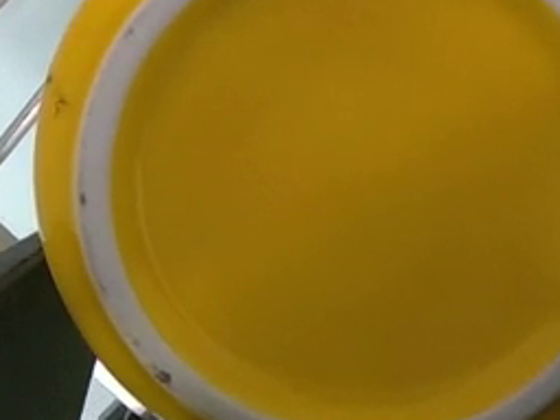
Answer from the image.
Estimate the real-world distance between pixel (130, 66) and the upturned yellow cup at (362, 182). ~1.2 inches.
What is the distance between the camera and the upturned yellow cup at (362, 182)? ~4.1 inches.
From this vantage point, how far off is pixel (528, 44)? ~3.8 inches.
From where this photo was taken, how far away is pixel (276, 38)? ~3.9 inches.
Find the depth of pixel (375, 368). ~4.3 inches.
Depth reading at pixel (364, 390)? ~4.3 inches.
